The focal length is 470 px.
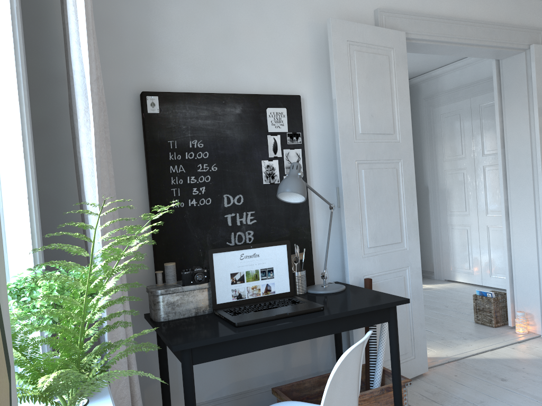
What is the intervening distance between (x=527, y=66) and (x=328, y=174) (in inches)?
82.0

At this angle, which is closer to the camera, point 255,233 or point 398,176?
point 255,233

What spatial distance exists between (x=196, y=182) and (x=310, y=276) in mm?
906

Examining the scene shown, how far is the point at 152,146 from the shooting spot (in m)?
2.48

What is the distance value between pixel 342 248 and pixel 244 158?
0.89 meters

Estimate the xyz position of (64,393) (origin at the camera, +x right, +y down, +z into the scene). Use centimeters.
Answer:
(-31, 27, 70)

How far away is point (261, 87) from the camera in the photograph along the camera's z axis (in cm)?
281

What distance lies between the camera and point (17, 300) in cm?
137

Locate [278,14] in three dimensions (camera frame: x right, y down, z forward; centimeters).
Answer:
(4, -120, 286)

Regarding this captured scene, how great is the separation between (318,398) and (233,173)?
1350mm

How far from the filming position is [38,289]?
4.15ft

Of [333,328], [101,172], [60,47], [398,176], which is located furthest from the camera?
[398,176]

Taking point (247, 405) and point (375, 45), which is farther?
point (375, 45)

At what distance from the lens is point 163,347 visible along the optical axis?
234 centimetres

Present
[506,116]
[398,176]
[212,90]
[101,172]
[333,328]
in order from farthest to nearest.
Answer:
[506,116]
[398,176]
[212,90]
[333,328]
[101,172]

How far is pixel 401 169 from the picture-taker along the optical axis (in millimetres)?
3124

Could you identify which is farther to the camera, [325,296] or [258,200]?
[258,200]

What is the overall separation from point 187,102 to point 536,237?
301 centimetres

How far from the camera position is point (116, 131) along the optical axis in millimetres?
2463

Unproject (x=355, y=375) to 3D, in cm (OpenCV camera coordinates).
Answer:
(28, 54, 156)

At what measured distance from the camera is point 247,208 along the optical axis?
2.71 meters

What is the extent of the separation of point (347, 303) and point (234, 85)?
1.40 m

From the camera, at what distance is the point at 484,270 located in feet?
18.8
